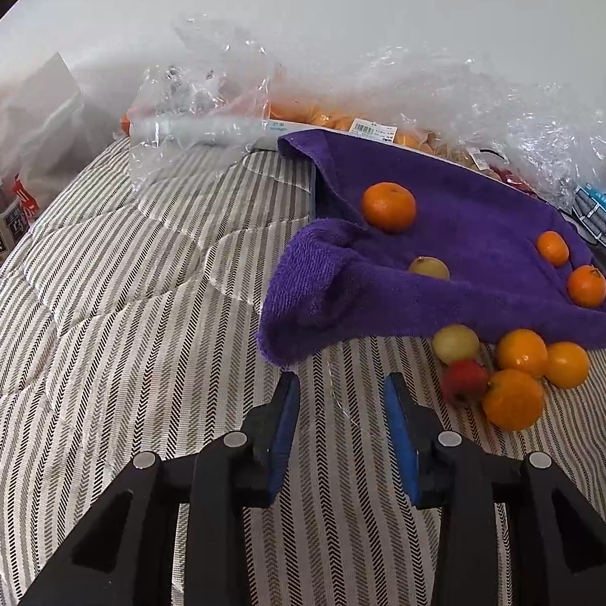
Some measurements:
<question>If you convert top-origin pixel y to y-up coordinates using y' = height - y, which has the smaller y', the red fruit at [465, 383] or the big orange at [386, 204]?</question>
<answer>the red fruit</answer>
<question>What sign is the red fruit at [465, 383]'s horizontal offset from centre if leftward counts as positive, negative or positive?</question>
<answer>negative</answer>
